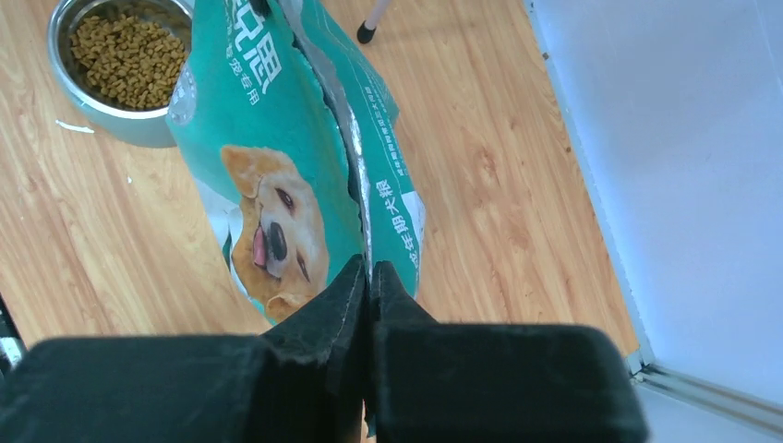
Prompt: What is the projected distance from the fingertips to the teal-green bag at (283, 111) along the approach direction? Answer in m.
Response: 0.058m

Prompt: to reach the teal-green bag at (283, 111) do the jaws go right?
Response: No

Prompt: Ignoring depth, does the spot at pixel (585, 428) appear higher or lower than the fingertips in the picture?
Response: Lower

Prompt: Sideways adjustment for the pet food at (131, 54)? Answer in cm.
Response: Left 24.9cm

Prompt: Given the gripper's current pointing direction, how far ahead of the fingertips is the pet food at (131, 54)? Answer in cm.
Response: 29.2cm

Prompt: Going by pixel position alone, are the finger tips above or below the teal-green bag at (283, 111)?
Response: Below

